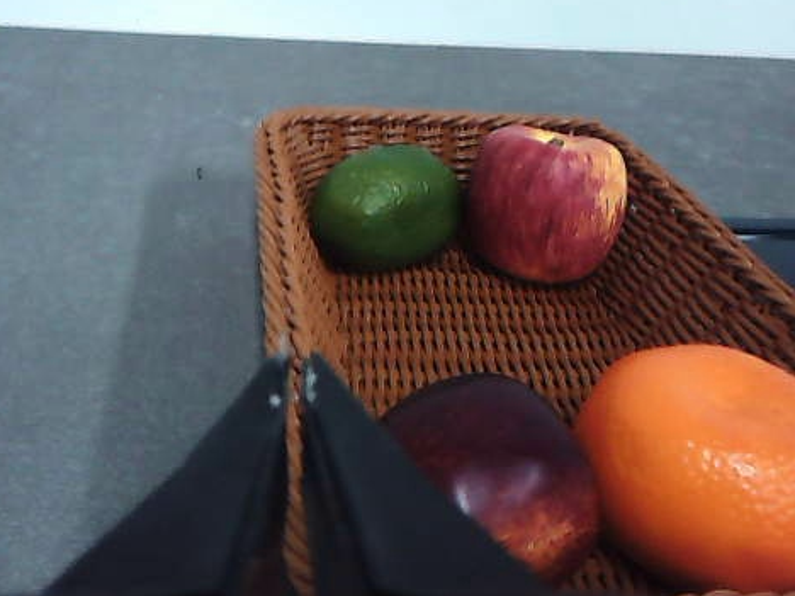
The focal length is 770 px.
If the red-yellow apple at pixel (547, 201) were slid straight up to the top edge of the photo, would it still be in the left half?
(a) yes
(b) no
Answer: b
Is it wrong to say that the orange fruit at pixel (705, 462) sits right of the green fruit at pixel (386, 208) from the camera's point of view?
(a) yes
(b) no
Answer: b
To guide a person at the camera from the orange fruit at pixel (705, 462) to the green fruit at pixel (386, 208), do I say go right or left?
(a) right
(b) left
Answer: b
